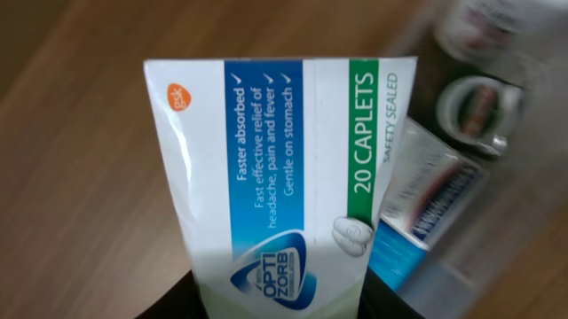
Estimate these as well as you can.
Operator: Locate any box with one point.
Robot: (426, 191)
